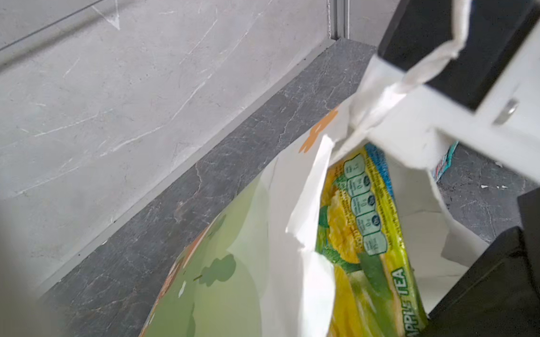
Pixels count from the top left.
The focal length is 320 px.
Order pixel (x=215, y=98) and pixel (x=98, y=108) by distance to the camera: which is closest? Use a full sentence. -> Comparing pixel (x=215, y=98) and pixel (x=98, y=108), the smaller distance from the camera belongs to pixel (x=98, y=108).
Is it the case that pixel (x=411, y=41) lies farther from the camera than pixel (x=31, y=263)? Return a boolean. -> False
What depth would a depth sensor at the camera report for pixel (x=188, y=13)? Tell me briefly. -> Pixel (x=188, y=13) lies at roughly 475 mm from the camera.
